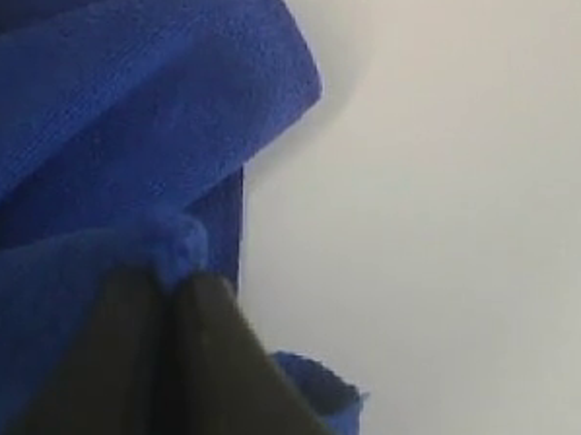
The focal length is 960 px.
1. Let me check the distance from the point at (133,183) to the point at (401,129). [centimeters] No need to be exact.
approximately 7 cm
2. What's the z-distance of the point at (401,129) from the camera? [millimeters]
approximately 244 mm
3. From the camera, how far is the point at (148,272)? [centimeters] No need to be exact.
approximately 11 cm
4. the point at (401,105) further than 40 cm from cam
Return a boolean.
false
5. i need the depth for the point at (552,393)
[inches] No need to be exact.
approximately 10 in
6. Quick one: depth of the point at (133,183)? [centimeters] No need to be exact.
approximately 22 cm
